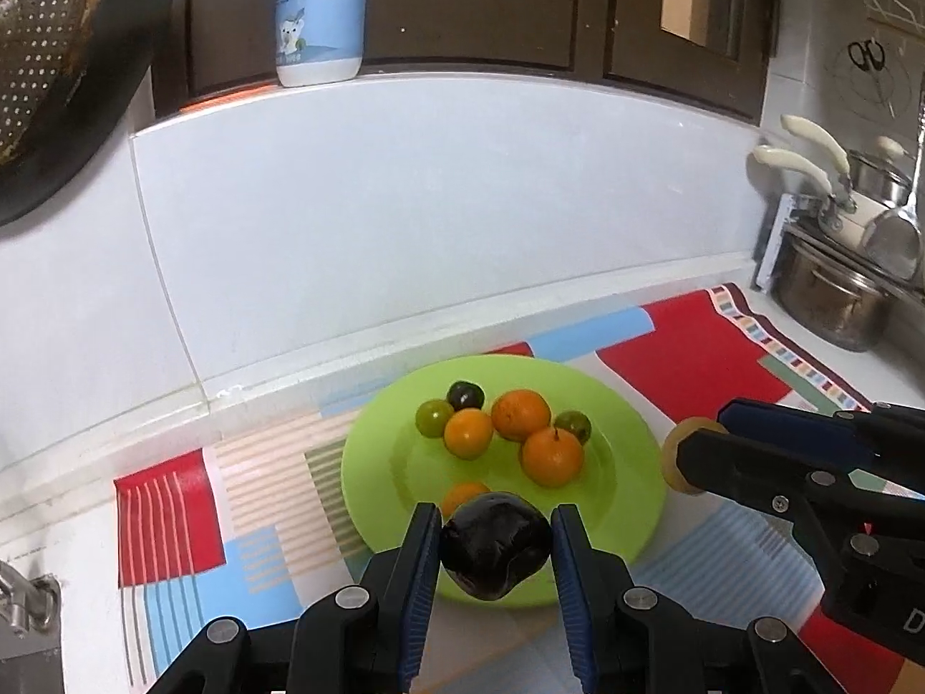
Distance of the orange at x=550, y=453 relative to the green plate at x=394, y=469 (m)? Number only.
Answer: 0.104
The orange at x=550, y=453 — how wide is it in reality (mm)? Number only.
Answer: 39
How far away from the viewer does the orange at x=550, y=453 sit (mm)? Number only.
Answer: 275
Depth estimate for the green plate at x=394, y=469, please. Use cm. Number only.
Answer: 28.9
